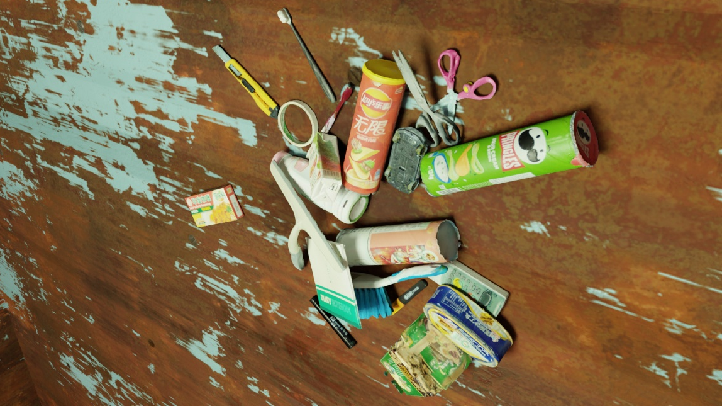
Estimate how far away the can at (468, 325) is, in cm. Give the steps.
Opposite edges: (432, 295), (504, 355)
Actual size across the line of sight ≈ 15.4 cm
Size in the image = √((504 − 432)² + (355 − 295)²) = 94 px
Focal length ≈ 580 px
Distance = focal length × actual size ÷ size in the image = 580 × 15.4 ÷ 94 = 95.0 cm
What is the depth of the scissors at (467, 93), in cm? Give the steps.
Opposite edges: (450, 48), (423, 127)
Actual size across the line of sight ≈ 12.0 cm
Size in the image = √((450 − 423)² + (127 − 48)²) = 83 px
Distance = focal length × actual size ÷ size in the image = 580 × 12.0 ÷ 83 = 83.9 cm
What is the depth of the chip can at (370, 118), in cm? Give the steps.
Opposite edges: (387, 60), (360, 193)
Actual size across the line of sight ≈ 21.6 cm
Size in the image = √((387 − 360)² + (193 − 60)²) = 136 px
Distance = focal length × actual size ÷ size in the image = 580 × 21.6 ÷ 136 = 92.1 cm
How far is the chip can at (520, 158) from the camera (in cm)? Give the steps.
Opposite edges: (420, 170), (596, 136)
Actual size across the line of sight ≈ 24.8 cm
Size in the image = √((596 − 420)² + (170 − 136)²) = 179 px
Distance = focal length × actual size ÷ size in the image = 580 × 24.8 ÷ 179 = 80.4 cm
